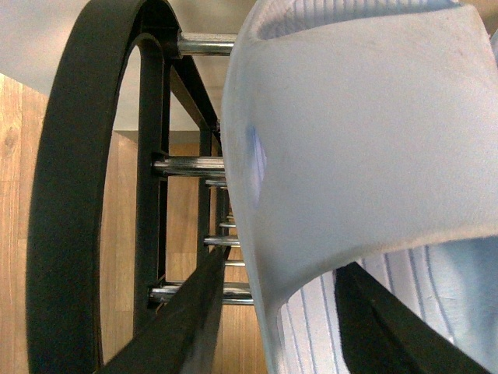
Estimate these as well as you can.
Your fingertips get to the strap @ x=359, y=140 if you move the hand 2.2 cm right, 3.9 cm up and 0.3 cm forward.
